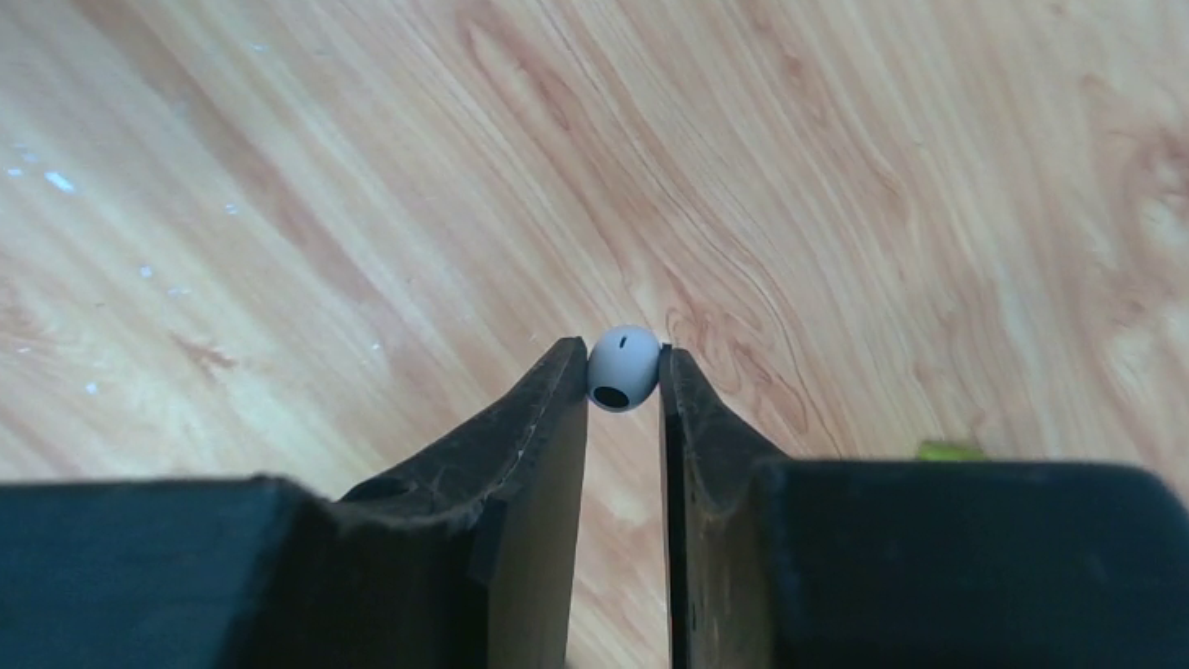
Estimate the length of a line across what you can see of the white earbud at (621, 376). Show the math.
Actual span ≈ 1.7 cm
Endpoints: (617, 412), (628, 326)
Span in pixels = √((628 − 617)² + (412 − 326)²) = 87 px
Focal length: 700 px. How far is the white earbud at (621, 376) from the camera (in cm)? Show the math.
Depth = focal length × actual span / span in pixels = 700 × 1.7 / 87 = 13.7 cm
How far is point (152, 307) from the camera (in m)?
0.252
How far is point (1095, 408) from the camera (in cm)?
30.8
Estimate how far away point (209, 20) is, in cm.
22.1
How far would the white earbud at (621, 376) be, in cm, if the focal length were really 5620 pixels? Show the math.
Depth = focal length × actual span / span in pixels = 5620 × 1.7 / 87 = 109.8 cm
